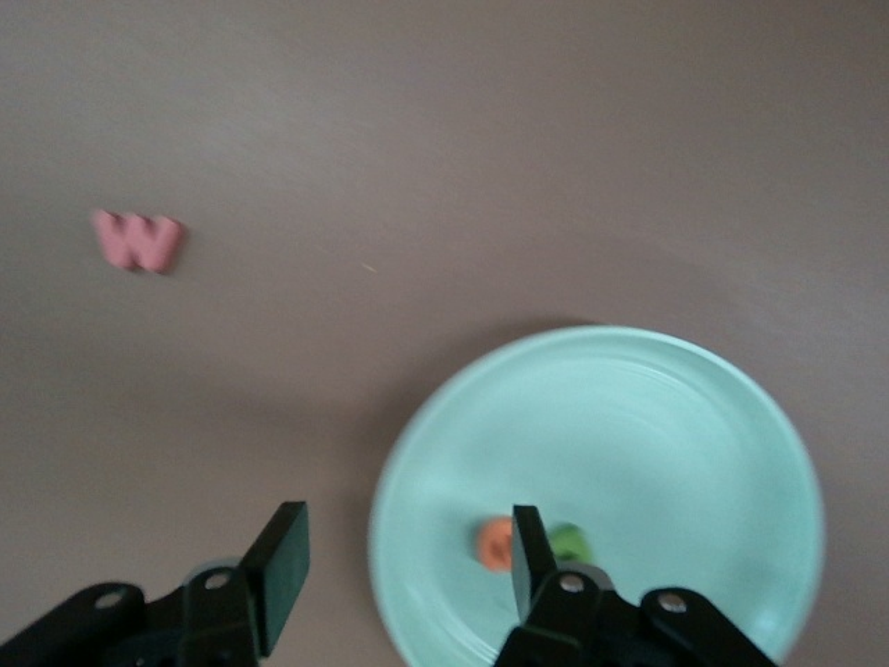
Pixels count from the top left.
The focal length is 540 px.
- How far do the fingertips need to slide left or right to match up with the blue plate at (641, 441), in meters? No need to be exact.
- 0.10 meters right
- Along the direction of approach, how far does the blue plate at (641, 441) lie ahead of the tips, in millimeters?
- 85 millimeters
